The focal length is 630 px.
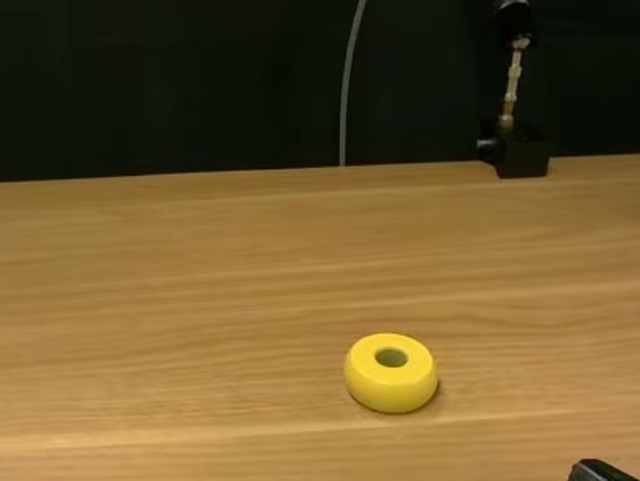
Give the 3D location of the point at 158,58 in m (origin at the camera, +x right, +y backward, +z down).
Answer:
(-0.170, -0.652, -0.191)

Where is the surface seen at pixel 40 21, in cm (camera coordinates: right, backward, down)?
(-28.2, -61.6, -22.2)

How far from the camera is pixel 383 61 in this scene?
27.11 inches

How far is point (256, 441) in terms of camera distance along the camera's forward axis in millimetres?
296

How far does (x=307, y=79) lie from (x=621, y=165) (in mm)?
325

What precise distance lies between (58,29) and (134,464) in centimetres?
50.2

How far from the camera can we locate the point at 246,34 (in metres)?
0.656

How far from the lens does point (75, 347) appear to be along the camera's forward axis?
0.355 metres

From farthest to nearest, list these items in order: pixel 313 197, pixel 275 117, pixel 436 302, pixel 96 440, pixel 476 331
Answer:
pixel 275 117 → pixel 313 197 → pixel 436 302 → pixel 476 331 → pixel 96 440

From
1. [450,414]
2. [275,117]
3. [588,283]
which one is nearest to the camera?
[450,414]

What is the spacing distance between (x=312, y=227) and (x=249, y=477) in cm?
25.7

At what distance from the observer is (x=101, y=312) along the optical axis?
0.388 meters

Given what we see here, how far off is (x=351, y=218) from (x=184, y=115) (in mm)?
267

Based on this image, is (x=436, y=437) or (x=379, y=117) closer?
(x=436, y=437)

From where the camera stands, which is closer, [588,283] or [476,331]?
[476,331]

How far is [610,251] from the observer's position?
47.8 centimetres

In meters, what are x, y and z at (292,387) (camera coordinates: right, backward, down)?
(-0.015, -0.332, 0.079)

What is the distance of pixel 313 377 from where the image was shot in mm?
339

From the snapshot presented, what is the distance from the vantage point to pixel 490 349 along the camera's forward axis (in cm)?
36.9

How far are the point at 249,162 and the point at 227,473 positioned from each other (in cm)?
48.7

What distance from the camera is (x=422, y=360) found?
1.065ft

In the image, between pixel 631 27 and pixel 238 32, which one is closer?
pixel 238 32

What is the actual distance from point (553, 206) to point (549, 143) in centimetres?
8.0
